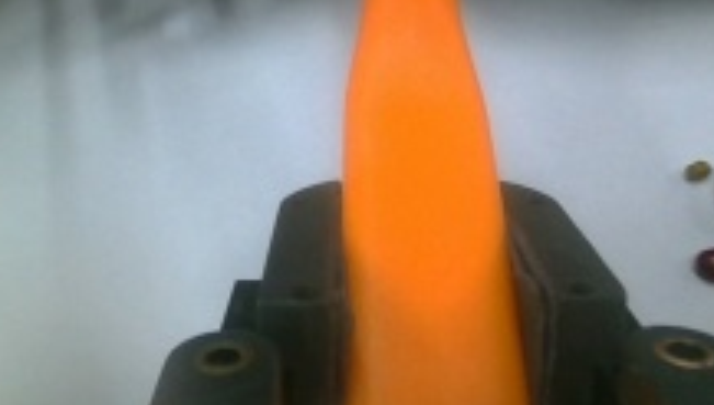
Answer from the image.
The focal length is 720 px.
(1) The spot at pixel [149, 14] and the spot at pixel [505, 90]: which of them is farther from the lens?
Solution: spot at pixel [149, 14]
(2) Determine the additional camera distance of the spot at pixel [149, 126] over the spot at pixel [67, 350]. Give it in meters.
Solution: 0.037
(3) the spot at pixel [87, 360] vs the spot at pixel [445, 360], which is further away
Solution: spot at pixel [87, 360]
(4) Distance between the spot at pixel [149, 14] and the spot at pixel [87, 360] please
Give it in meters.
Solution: 0.127
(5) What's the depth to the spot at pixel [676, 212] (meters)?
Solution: 0.156
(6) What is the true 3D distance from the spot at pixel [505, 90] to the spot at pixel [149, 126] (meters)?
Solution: 0.106
